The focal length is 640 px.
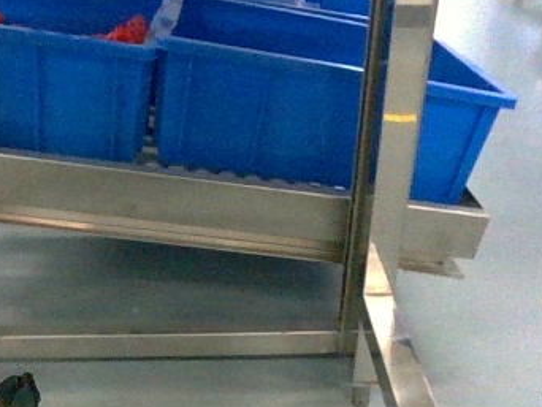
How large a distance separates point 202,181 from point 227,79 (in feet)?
0.436

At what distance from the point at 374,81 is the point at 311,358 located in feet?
1.457

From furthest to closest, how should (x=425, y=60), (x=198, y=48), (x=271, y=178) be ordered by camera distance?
(x=271, y=178) > (x=198, y=48) > (x=425, y=60)

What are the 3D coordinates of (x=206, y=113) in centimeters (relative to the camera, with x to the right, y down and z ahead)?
(-8.5, -11.7, 84.7)

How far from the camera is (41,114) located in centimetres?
82.6

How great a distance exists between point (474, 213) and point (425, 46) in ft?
0.975

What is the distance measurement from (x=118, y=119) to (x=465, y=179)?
48.3 centimetres

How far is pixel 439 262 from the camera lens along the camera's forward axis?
36.71 inches

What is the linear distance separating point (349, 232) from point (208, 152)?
0.218 metres

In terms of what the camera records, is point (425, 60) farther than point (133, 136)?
No

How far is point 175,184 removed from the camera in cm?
83.4

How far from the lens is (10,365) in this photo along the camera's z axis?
921 millimetres

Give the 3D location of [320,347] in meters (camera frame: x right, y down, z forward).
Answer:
(0.072, 0.213, 0.930)

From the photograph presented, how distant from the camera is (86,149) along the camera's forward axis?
2.816 ft

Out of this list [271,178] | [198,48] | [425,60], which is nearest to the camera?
[425,60]

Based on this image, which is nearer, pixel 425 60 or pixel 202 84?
pixel 425 60

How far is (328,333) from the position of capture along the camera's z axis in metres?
0.920

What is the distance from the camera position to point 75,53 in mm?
788

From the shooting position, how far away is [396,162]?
2.350ft

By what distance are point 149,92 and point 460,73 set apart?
0.472 metres

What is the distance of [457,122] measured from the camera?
0.871 metres

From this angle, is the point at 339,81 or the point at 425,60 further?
the point at 339,81

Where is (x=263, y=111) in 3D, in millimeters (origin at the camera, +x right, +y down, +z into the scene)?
(-11, -119, 851)
